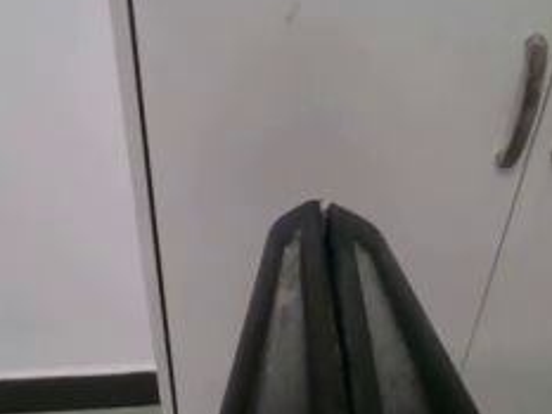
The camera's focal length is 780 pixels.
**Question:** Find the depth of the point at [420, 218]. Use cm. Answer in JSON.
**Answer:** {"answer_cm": 60.6}

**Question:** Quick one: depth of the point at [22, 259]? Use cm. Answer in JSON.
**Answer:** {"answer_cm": 99.7}

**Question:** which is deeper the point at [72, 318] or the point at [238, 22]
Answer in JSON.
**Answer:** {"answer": "point at [72, 318]"}

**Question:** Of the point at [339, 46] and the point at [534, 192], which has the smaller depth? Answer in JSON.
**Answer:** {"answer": "point at [339, 46]"}

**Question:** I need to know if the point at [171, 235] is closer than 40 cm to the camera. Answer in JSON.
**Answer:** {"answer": false}

